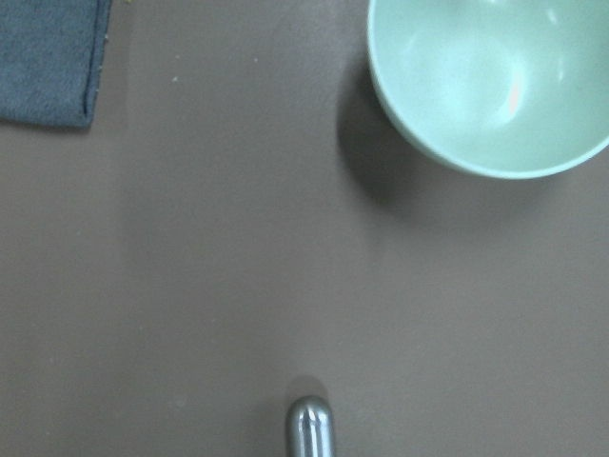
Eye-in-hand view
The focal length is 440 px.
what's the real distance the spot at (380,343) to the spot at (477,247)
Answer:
Approximately 7.8 centimetres
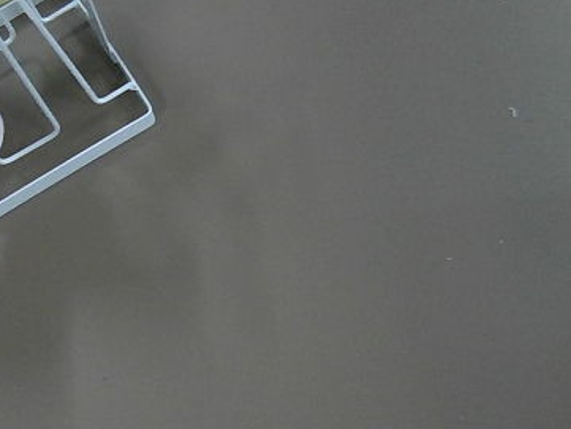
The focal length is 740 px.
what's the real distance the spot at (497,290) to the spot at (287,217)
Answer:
Approximately 12.9 centimetres
